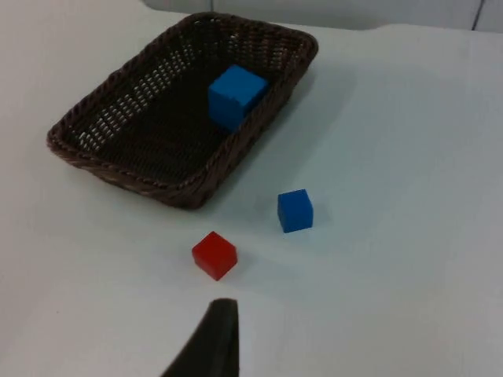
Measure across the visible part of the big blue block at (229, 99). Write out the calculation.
Actual size ≈ 6.9 cm
Edges: (214, 120), (250, 72)
Size in pixels = sqrt((250 - 214)^2 + (120 - 72)^2) = 60 px
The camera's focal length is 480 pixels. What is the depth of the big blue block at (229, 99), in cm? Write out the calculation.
Distance from the camera = focal length * actual size / size in pixels = 480 * 6.9 / 60 = 55.2 cm
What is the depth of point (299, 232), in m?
0.48
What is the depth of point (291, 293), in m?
0.43
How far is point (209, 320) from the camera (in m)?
0.10
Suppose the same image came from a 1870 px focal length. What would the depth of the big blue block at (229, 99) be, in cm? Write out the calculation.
Distance from the camera = focal length * actual size / size in pixels = 1870 * 6.9 / 60 = 215.1 cm
